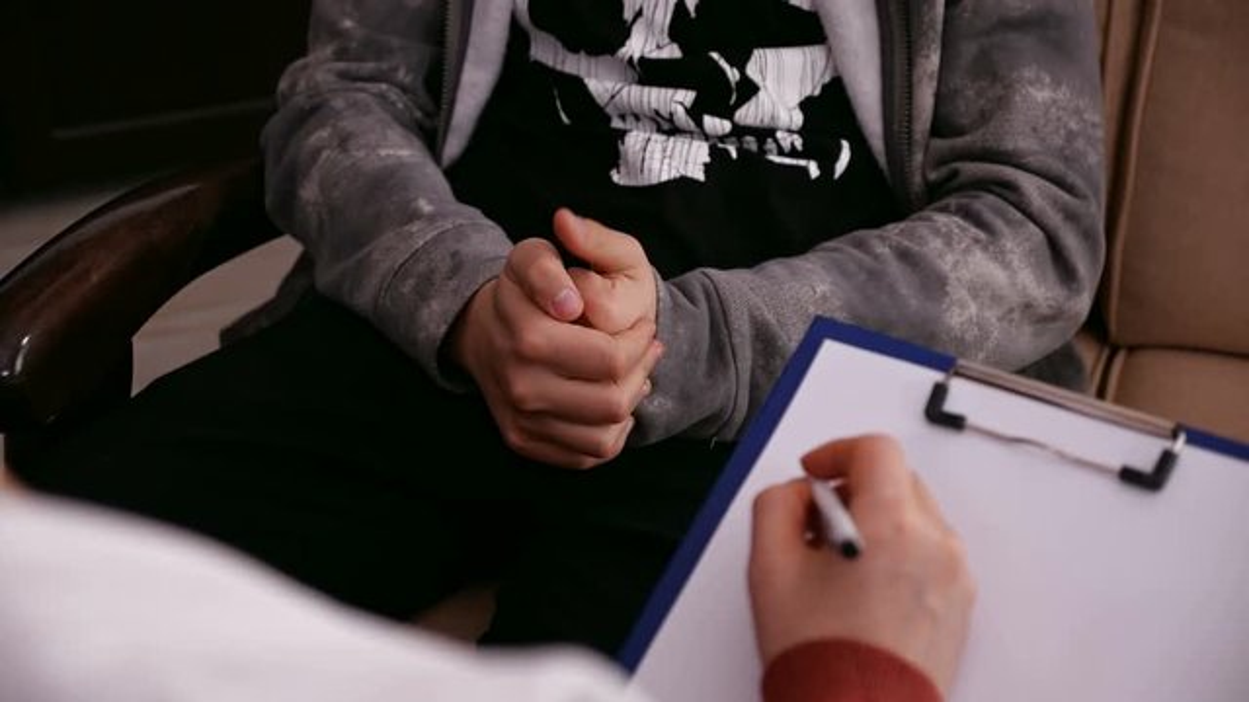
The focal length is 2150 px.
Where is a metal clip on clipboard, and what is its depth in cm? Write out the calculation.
Position in the image: (1064, 402)
Edge pixels: (933, 385), (1177, 455)
Apparent size = sqrt((1177 - 933)^2 + (455 - 385)^2) = 254 px
Real size ≈ 10.9 cm
Depth = focal length * real size / apparent size = 2150 * 10.9 / 254 = 92.3 cm
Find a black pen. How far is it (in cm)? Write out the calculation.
Position in the image: (836, 519)
Edge pixels: (814, 478), (855, 556)
Apparent size = sqrt((855 - 814)^2 + (556 - 478)^2) = 88 px
Real size ≈ 3.6 cm
Depth = focal length * real size / apparent size = 2150 * 3.6 / 88 = 88.0 cm
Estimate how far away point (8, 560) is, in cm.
61.7
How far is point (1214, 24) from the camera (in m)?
1.324
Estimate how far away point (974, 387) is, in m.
0.938
